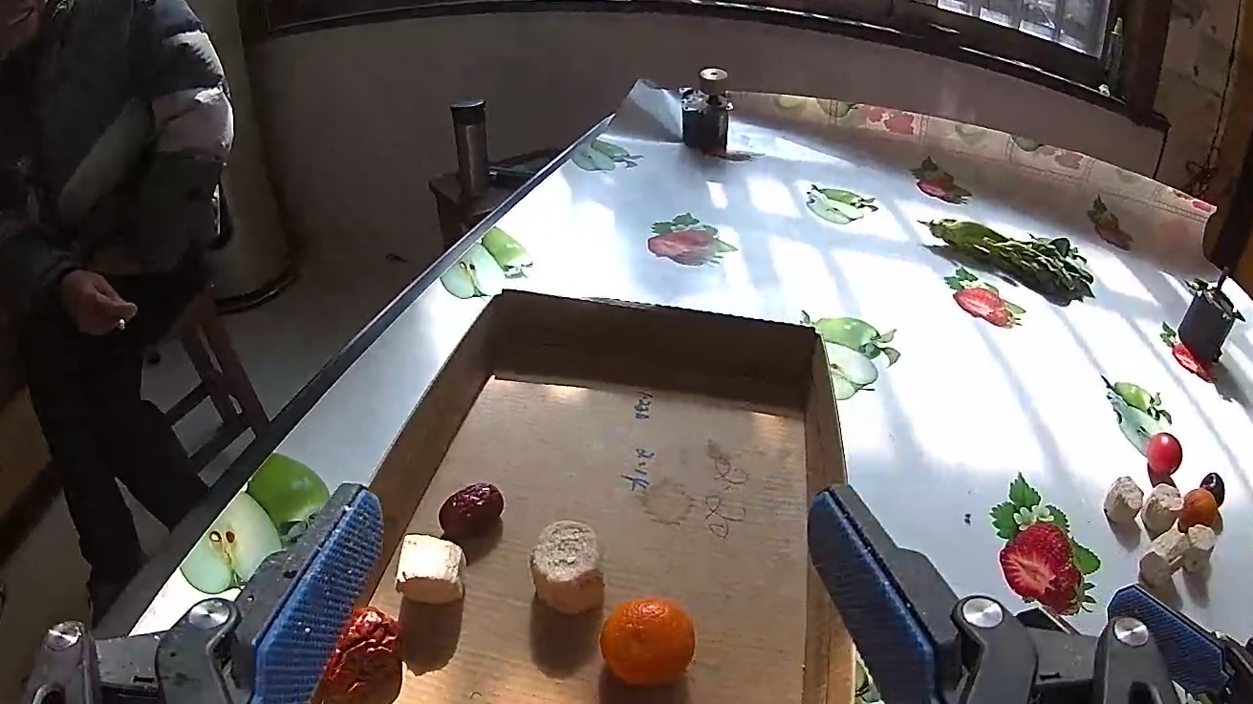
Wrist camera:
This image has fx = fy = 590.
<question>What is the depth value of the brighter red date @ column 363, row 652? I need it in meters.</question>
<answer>0.183 meters</answer>
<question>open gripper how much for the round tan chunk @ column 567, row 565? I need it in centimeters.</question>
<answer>2.7 centimeters</answer>
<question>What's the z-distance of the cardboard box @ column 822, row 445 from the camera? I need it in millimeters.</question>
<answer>271 millimeters</answer>
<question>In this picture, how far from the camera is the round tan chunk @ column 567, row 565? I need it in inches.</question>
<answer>8.2 inches</answer>
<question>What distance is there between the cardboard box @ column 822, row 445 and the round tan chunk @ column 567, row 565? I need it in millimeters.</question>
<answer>141 millimeters</answer>
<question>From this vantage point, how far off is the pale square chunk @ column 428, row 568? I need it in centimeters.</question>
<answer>20.7 centimeters</answer>
